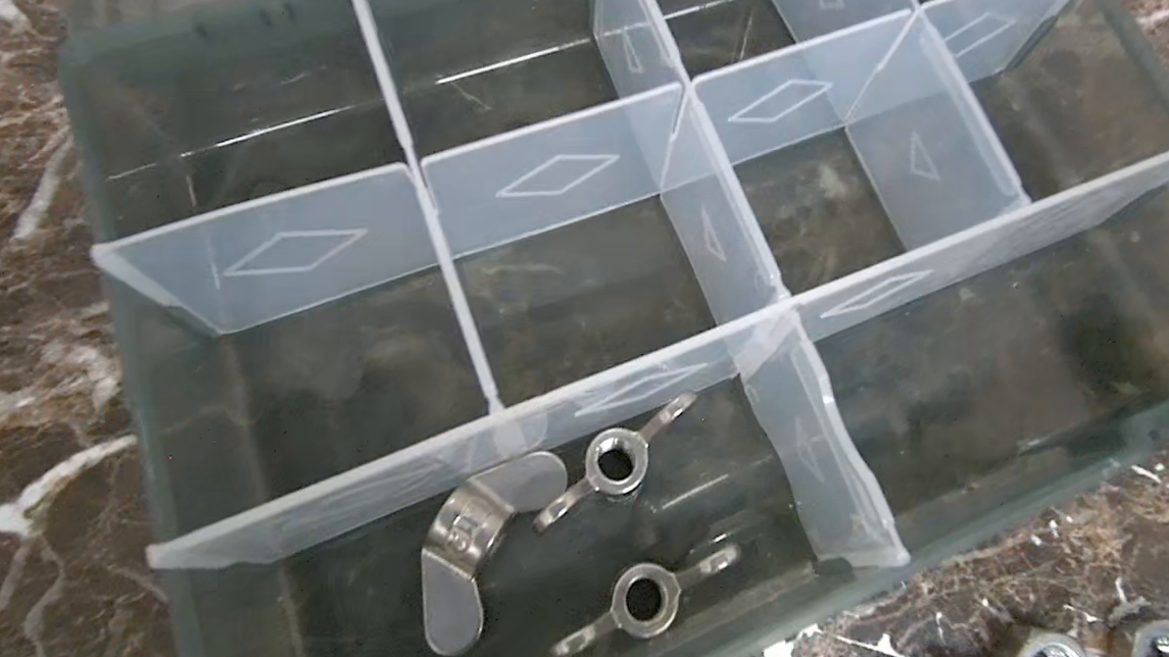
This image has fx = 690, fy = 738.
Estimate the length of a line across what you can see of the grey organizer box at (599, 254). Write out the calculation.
Physical span ~ 29.7 cm
Edge pixels: (148, 486), (1056, 20)
Span in the image = sqrt((1056 - 148)**2 + (486 - 20)**2) = 1021 px
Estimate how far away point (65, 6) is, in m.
0.233
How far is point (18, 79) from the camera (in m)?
0.225
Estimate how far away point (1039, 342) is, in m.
0.235
